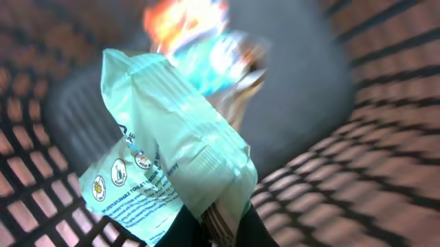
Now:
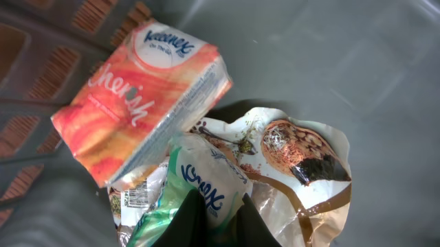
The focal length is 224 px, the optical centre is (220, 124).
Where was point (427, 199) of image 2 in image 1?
[296, 118]
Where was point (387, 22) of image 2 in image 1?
[303, 37]
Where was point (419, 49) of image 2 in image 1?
[311, 53]
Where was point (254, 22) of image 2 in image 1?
[251, 14]
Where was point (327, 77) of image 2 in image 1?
[273, 51]
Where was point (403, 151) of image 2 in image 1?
[294, 94]
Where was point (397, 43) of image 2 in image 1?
[304, 48]
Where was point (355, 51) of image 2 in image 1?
[288, 44]
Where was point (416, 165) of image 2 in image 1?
[296, 102]
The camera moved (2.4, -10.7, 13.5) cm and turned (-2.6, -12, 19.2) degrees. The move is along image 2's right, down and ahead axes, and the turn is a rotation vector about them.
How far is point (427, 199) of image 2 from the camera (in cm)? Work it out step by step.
Match in image 1: (296, 118)
Lens distortion: small
With the camera's turn undone = (296, 118) rotated by (2.6, 12, -19.2) degrees = (344, 71)
Disparity in y = 71 - 199 = -128 px
Pixels from centre = 71 - 124 = -53 px
Depth = (focal length · move down - pixels from centre · move ahead) / disparity = (224 · (-10.7) - (-53) · 13.5) / (-128) = (-2396.8 - (-715.5)) / (-128) = -1681.3 / (-128) = 13.1 cm
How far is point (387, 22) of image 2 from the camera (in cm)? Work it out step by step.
Match in image 1: (303, 37)
Lens distortion: small
With the camera's turn undone = (303, 37) rotated by (2.6, 12, -19.2) degrees = (323, -17)
Disparity in x = 323 - 387 = -64 px
Pixels from centre = 323 - 220 = 103 px
Depth = (focal length · move right - pixels from centre · move ahead) / disparity = (224 · 2.4 - 103 · 13.5) / (-64) = (537.6 - 1390.5) / (-64) = -852.9 / (-64) = 13.3 cm
